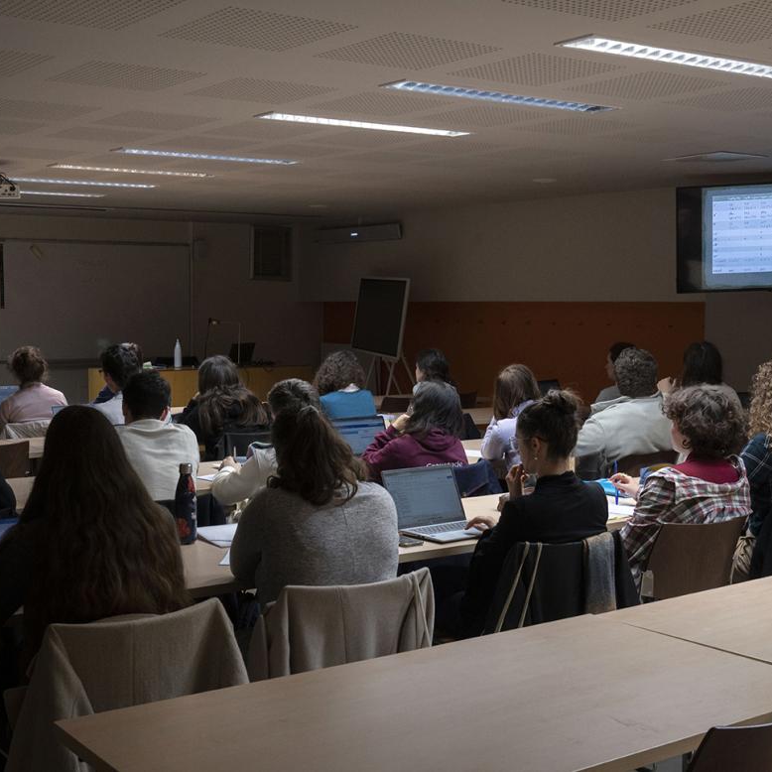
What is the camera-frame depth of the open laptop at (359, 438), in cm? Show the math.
Opposite edges: (333, 426), (386, 426)
True size across the line of sight: about 28.0 cm
Size in the image = 386 - 333 = 53 px
Focal length: about 1090 px
Distance = focal length * true size / size in the image = 1090 * 28.0 / 53 = 575.8 cm
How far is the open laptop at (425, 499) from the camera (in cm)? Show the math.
Opposite edges: (384, 472), (480, 532)
True size across the line of sight: about 41.6 cm
Size in the image = sqrt((480 - 384)^2 + (532 - 472)^2) = 113 px
Distance = focal length * true size / size in the image = 1090 * 41.6 / 113 = 401.3 cm
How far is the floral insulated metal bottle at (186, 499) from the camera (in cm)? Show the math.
Opposite edges: (183, 463), (185, 544)
True size across the line of sight: about 27.5 cm
Size in the image = sqrt((185 - 183)^2 + (544 - 463)^2) = 81 px
Distance = focal length * true size / size in the image = 1090 * 27.5 / 81 = 370.1 cm
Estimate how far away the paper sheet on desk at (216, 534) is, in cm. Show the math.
Opposite edges: (197, 538), (235, 534)
True size across the line of sight: about 13.1 cm
Size in the image = sqrt((235 - 197)^2 + (538 - 534)^2) = 38 px
Distance = focal length * true size / size in the image = 1090 * 13.1 / 38 = 375.8 cm
